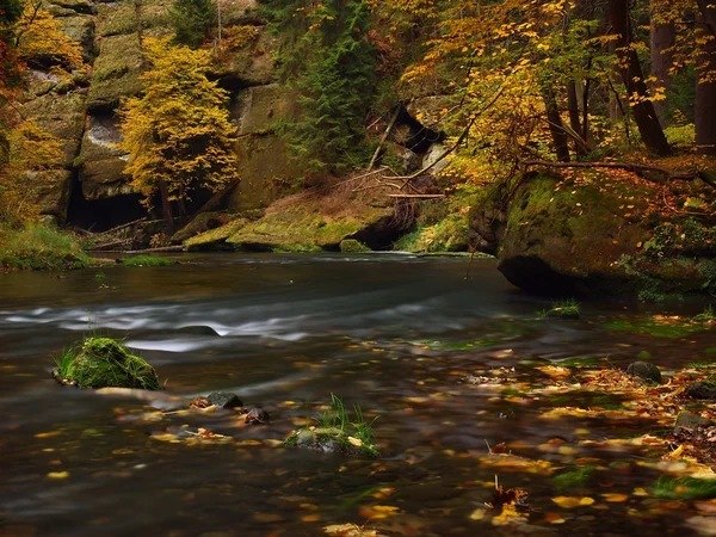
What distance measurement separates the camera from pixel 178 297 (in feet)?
40.5

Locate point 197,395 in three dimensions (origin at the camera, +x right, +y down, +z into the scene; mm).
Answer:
(-1295, 1025, 5254)

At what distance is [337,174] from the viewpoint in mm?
29844

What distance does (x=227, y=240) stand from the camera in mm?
29016

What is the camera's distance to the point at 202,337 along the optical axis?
8.34m

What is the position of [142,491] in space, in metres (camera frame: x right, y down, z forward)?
(-1.09, 1.12, 3.29)

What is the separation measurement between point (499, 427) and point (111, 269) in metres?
16.6

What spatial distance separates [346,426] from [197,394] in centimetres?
163

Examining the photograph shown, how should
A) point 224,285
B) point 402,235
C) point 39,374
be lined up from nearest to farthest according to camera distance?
1. point 39,374
2. point 224,285
3. point 402,235

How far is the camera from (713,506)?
9.75 feet

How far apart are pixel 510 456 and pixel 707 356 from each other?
3.64 metres

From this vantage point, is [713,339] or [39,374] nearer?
[39,374]

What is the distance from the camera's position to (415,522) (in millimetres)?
2924

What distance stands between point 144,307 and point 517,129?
671cm

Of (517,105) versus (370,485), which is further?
(517,105)

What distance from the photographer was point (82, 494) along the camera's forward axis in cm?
323

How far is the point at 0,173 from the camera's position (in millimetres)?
20125

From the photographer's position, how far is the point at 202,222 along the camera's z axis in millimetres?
31797

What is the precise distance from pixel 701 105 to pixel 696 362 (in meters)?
6.82

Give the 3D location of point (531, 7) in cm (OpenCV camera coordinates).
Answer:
(283, -424, 1060)

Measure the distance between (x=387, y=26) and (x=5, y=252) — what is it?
2128 centimetres

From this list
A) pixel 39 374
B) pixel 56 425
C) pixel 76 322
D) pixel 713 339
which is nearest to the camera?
pixel 56 425
